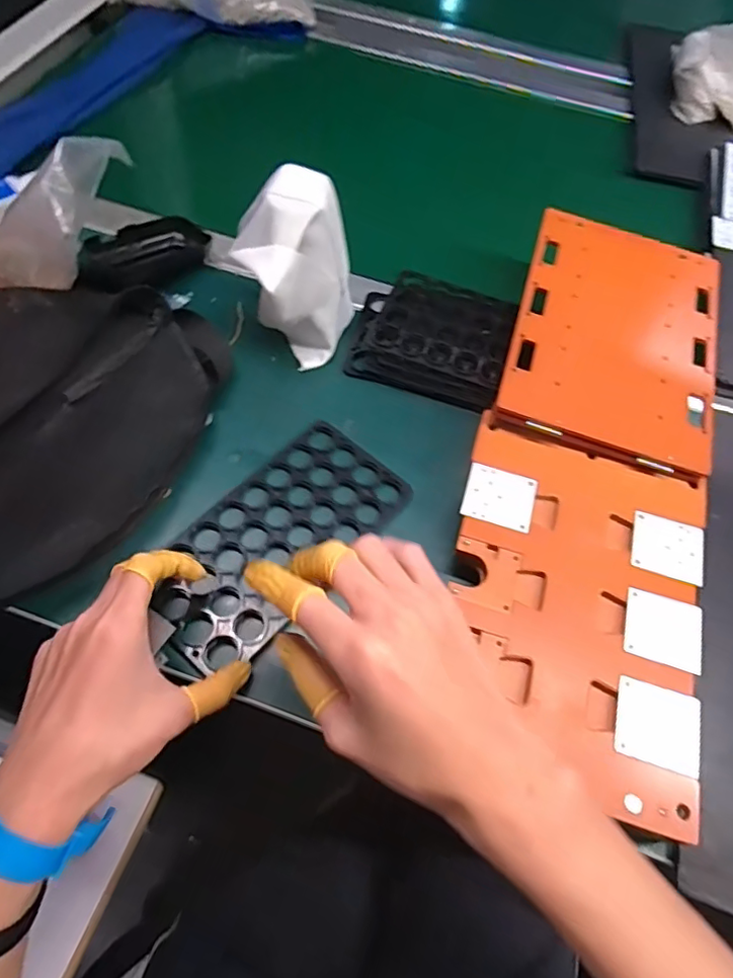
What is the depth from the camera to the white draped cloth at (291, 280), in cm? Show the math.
Edge pixels: (276, 169), (313, 370)
Actual span across the view ~ 16.4 cm
Span in the image = sqrt((313 - 276)**2 + (370 - 169)**2) = 204 px
Focal length ~ 580 px
Distance from the camera = focal length * actual span / span in the image = 580 * 16.4 / 204 = 46.6 cm
